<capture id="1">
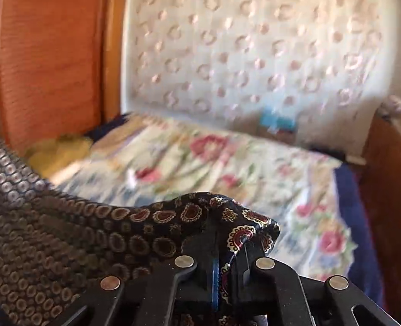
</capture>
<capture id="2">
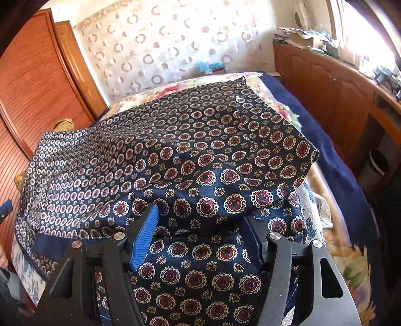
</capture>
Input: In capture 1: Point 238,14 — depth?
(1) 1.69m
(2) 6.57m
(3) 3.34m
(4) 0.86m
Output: (1)
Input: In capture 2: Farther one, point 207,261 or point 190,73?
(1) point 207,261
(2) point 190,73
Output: (2)
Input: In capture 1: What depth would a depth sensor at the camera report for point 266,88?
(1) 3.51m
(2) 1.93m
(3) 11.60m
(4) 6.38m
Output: (2)
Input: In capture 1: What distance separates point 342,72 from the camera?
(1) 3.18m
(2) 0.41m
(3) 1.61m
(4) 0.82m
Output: (3)
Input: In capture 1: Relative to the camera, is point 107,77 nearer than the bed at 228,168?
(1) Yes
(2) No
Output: (2)
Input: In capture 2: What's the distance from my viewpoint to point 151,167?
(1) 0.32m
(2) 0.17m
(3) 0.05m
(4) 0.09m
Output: (2)
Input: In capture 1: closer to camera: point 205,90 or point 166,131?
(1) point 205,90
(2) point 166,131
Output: (2)
